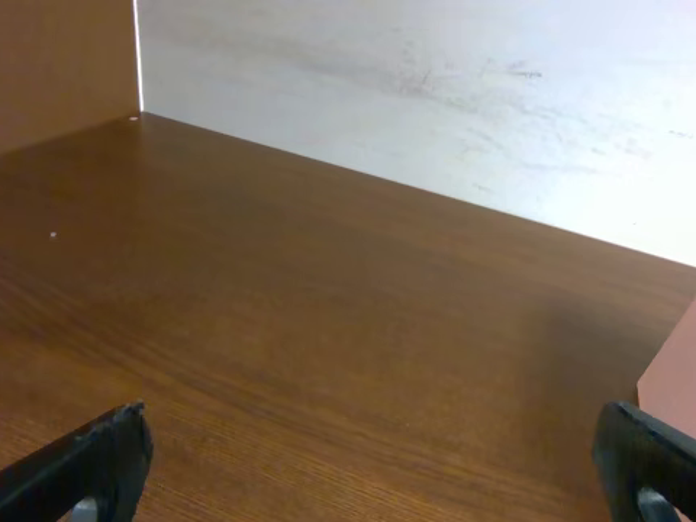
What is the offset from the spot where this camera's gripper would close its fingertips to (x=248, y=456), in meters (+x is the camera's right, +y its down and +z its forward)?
(-0.062, 0.079, 0.180)

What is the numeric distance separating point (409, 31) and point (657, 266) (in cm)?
40.8

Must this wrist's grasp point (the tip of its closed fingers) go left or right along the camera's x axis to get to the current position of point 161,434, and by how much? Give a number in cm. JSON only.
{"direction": "left", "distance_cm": 11.3}

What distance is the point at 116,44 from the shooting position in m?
0.653

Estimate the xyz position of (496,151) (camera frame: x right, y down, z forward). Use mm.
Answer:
(187, -137, 579)

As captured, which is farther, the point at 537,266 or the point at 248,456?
the point at 537,266

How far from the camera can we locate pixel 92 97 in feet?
2.115

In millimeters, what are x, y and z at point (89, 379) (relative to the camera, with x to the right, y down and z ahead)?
(-163, 75, 306)

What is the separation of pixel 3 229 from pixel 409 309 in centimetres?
36.4

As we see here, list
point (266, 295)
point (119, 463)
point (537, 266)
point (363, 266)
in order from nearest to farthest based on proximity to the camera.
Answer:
point (119, 463), point (266, 295), point (363, 266), point (537, 266)

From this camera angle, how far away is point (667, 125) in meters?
0.499

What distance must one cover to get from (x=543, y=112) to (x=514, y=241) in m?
0.155

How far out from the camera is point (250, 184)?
57.4 centimetres

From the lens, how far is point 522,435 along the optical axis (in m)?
0.310

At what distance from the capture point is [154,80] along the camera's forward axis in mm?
705

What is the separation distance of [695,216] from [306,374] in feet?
1.649

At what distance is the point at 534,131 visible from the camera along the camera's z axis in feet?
1.809

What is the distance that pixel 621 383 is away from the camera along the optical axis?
364 millimetres

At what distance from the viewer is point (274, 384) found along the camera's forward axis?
321mm

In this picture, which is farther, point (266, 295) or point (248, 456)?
point (266, 295)

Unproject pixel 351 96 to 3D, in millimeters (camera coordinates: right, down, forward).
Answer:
(6, -213, 611)

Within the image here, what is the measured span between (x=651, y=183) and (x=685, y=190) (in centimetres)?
3.8

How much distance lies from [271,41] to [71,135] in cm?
28.4

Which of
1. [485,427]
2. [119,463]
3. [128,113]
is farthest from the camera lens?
[128,113]

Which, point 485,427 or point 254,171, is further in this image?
point 254,171

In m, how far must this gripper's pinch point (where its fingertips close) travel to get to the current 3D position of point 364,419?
0.222

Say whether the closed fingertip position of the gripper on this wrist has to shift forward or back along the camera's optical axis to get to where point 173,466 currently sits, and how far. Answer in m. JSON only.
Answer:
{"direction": "forward", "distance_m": 0.169}
